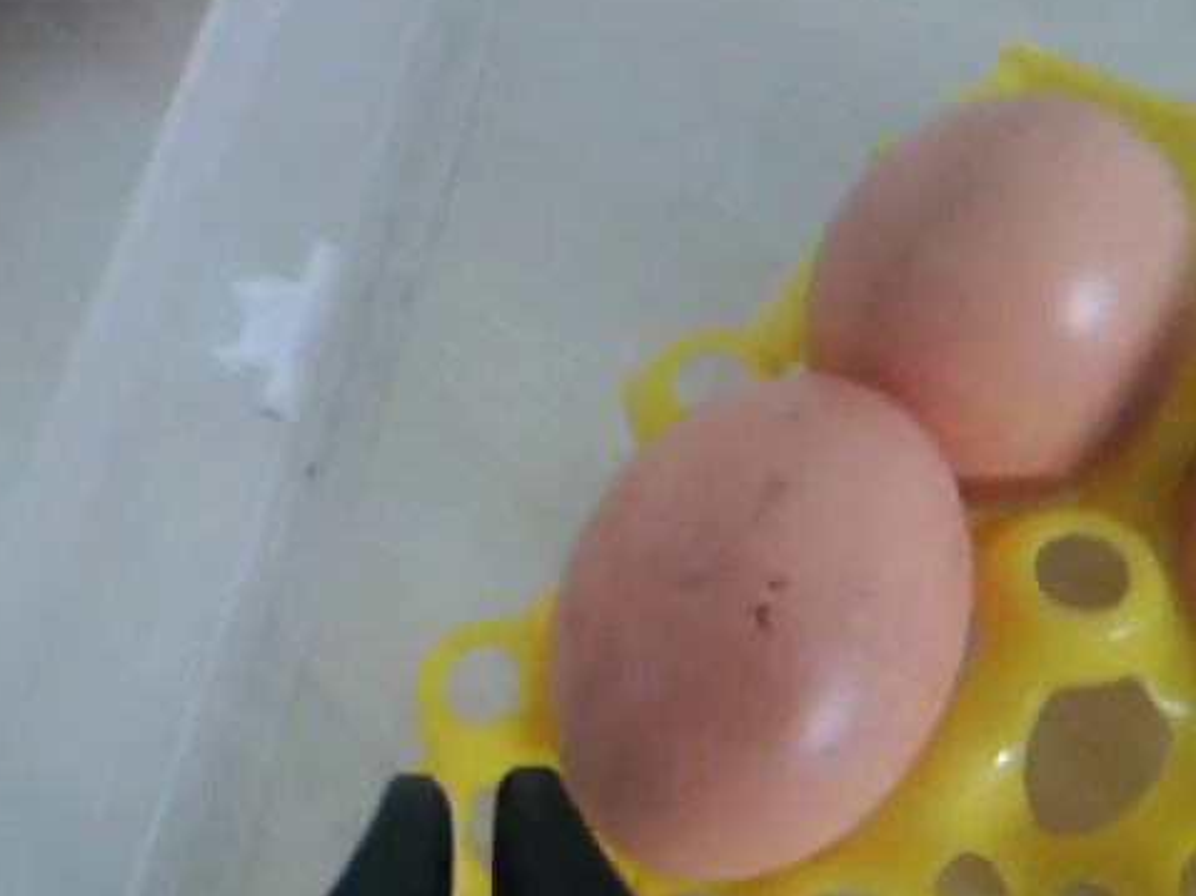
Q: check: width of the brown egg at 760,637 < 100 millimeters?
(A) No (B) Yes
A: (B) Yes
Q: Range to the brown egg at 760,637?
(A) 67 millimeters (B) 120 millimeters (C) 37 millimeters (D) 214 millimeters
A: (B) 120 millimeters
